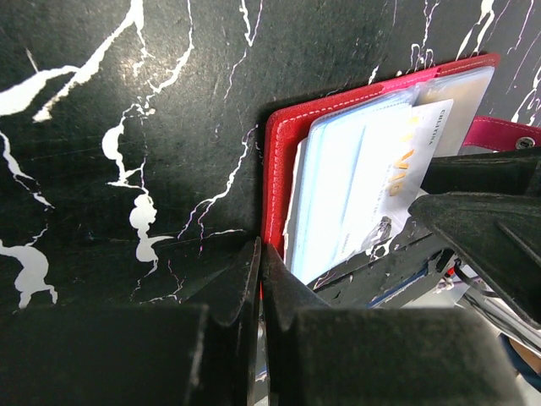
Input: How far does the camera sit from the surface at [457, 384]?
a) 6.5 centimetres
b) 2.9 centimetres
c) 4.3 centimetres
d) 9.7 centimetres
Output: b
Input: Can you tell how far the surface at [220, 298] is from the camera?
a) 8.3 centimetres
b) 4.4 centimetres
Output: a
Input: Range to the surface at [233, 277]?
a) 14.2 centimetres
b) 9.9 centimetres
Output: b
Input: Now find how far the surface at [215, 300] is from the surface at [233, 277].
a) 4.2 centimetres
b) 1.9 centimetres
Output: b
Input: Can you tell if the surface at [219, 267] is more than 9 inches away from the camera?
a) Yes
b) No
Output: b
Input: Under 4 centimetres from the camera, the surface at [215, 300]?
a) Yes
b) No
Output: b
